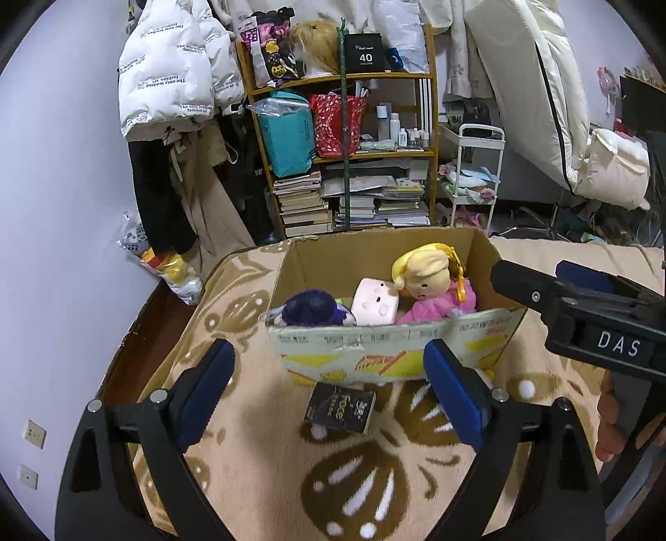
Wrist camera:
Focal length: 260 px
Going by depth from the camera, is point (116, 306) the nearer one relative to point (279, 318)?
no
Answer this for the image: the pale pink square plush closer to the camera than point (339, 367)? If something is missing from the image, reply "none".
no
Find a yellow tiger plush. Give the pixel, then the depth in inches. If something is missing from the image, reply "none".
none
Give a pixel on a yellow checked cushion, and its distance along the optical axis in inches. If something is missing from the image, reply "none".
none
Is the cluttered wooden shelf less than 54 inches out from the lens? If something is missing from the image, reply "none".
yes
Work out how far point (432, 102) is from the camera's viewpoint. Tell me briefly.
The depth is 29 inches.
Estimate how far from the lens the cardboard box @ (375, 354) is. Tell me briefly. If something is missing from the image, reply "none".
It's about 9 inches away.
